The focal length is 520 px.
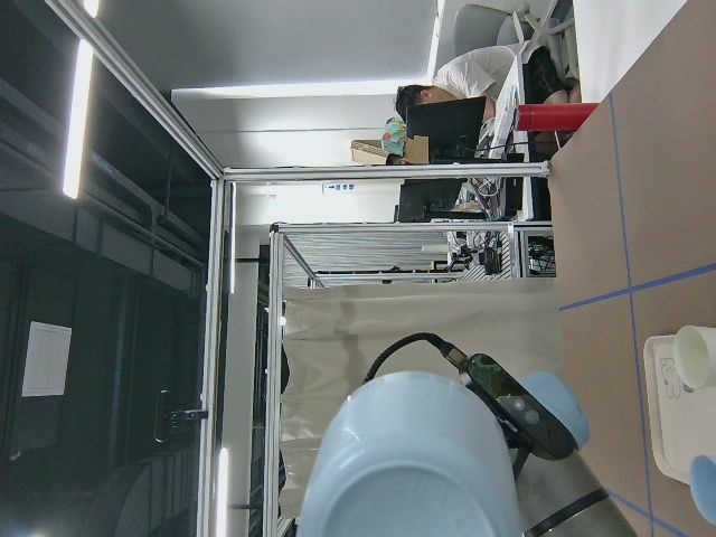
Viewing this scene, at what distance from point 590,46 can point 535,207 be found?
2.389 ft

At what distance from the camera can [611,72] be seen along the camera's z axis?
1.247 meters

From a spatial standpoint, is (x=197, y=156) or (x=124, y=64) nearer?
(x=124, y=64)

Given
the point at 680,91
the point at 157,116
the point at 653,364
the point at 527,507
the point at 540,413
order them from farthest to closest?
1. the point at 157,116
2. the point at 653,364
3. the point at 680,91
4. the point at 540,413
5. the point at 527,507

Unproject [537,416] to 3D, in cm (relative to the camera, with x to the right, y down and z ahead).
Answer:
(13.6, 11.5, 39.5)

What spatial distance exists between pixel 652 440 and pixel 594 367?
11.33 inches

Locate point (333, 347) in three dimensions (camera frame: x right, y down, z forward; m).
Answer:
(-0.096, 0.304, 1.955)

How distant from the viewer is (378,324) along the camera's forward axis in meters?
1.946

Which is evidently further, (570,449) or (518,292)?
(518,292)

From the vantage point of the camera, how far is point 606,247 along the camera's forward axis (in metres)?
1.063

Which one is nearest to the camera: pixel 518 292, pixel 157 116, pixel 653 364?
pixel 653 364

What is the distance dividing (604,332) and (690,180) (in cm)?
41.1

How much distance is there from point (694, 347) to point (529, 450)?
0.386 m

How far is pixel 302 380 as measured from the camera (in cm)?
195.2

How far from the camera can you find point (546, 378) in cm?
47.0

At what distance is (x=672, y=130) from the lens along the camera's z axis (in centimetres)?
81.4

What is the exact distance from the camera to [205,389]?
1.339m

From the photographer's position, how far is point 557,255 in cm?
135.9

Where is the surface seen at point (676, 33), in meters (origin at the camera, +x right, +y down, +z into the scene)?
(0.492, -0.364, 0.799)

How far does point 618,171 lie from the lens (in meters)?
1.006

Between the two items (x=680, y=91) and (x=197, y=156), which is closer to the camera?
(x=680, y=91)

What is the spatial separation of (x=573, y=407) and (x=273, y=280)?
1.680 meters

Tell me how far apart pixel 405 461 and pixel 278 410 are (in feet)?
5.677
